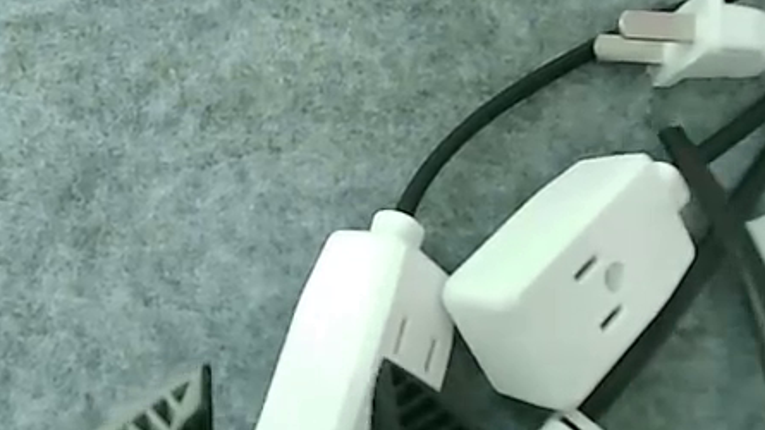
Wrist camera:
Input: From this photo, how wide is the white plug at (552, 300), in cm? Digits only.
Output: 3.4
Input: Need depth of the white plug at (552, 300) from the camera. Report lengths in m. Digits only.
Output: 0.144
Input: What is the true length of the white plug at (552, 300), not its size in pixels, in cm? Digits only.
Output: 5.6
